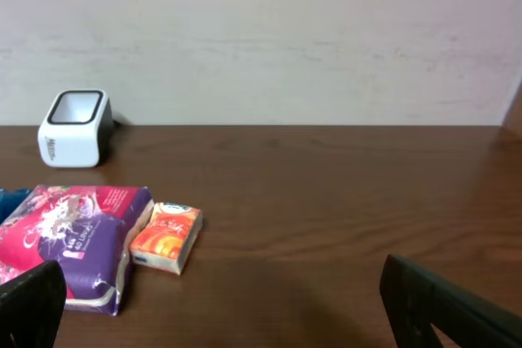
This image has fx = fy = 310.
(1) How distant is the packet seen at (160, 246) from the gripper fingertips (m)? Round it.
Solution: 0.20 m
